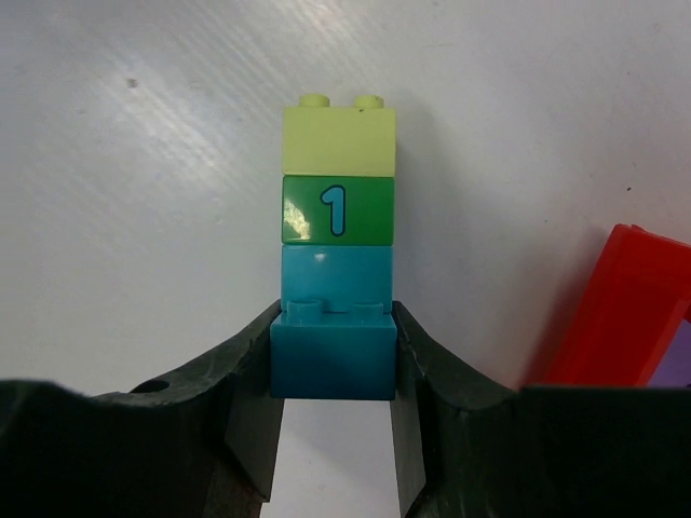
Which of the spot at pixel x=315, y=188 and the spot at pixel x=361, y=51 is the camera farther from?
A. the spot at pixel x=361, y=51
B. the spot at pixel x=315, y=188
A
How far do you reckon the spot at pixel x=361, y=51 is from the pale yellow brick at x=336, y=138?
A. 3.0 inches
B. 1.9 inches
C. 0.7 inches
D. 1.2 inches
B
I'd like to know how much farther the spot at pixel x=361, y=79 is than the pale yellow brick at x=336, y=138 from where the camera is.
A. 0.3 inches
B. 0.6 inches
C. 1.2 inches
C
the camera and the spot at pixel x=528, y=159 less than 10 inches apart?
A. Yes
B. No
A
